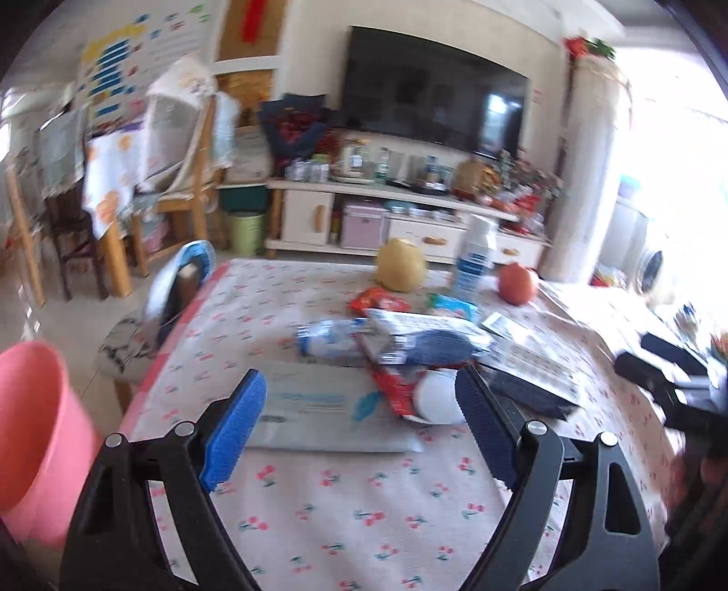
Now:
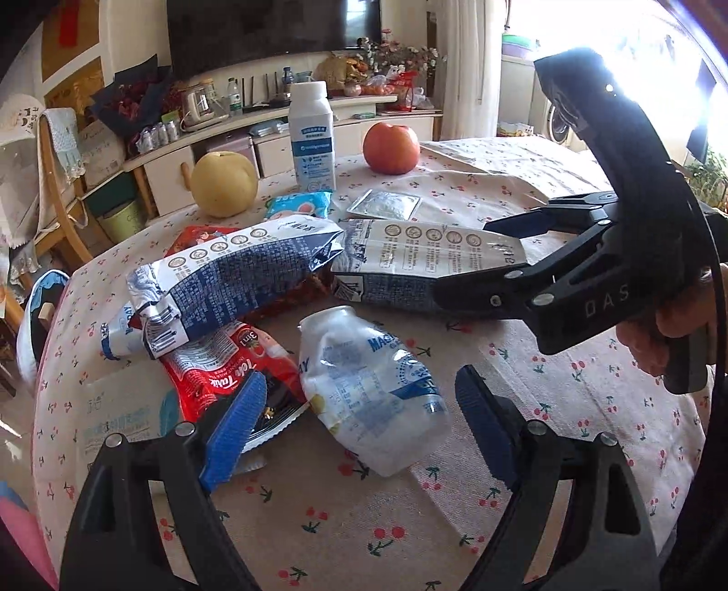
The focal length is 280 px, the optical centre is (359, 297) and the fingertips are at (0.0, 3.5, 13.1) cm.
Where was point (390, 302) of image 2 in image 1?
[503, 389]
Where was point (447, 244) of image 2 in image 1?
[541, 367]
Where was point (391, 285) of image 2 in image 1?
[508, 380]
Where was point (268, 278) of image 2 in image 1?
[453, 353]
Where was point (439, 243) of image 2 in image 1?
[537, 365]
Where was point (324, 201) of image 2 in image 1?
[471, 312]
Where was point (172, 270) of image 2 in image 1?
[399, 322]
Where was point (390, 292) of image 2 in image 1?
[506, 384]
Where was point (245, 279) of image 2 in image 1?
[439, 346]
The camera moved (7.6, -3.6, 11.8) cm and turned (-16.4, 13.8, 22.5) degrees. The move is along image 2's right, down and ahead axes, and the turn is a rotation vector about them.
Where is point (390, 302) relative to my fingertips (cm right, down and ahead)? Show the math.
In image 1: (503, 389)
Lens distortion: too large to triangulate
Estimated depth ≈ 17.3 cm
Right of the camera = (x − centre x) × depth ÷ focal length = (390 − 359) × 17.3 ÷ 280 = 1.9 cm
Down from the camera = (y − centre y) × depth ÷ focal length = (302 − 297) × 17.3 ÷ 280 = 0.3 cm
Offset = (right, down, depth) − fingertips = (1.9, 0.3, 17.3) − (0.0, 3.5, 13.1) = (1.9, -3.2, 4.2) cm
Between the fingers? no
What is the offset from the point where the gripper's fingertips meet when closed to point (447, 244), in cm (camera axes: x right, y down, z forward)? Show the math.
In image 1: (541, 367)
Lens distortion: too large to triangulate
Estimated depth ≈ 17.1 cm
Right of the camera ≈ 5.6 cm
Down from the camera ≈ -3.4 cm
Offset = (right, down, depth) − fingertips = (5.6, -3.4, 17.1) − (0.0, 3.5, 13.1) = (5.6, -6.9, 4.0) cm
Between the fingers? no
